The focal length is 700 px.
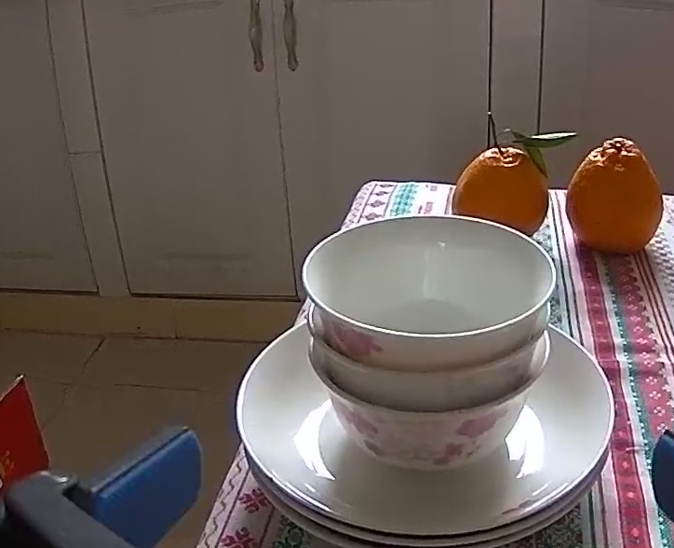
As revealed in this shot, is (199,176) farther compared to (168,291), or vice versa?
(168,291)

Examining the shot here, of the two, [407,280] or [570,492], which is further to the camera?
[407,280]

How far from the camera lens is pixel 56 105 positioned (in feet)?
4.201

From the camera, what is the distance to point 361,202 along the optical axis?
65.8 centimetres

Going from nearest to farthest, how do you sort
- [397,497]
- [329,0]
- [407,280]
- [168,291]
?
[397,497], [407,280], [329,0], [168,291]

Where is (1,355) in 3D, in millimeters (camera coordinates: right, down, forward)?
(-789, 187, 1481)

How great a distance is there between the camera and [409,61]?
3.756 feet

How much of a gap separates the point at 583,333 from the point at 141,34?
102.8 cm

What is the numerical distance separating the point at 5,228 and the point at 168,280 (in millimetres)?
415

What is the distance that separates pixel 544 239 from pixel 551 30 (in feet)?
2.140

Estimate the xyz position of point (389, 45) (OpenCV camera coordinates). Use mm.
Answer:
(84, -389, 1137)

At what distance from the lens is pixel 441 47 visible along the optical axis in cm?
112.4

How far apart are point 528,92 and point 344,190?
0.378m

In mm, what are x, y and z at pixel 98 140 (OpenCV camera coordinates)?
(-478, -260, 1305)

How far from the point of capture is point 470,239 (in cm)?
33.4

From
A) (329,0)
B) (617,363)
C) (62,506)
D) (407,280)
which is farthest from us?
(329,0)

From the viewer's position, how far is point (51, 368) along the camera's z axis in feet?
4.700

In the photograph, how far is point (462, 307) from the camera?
32.5 centimetres

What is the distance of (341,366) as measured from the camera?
284 mm

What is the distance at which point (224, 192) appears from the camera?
1.318m

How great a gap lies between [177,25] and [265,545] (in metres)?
1.065

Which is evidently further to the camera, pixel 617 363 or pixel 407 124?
pixel 407 124

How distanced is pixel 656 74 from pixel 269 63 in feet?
2.229
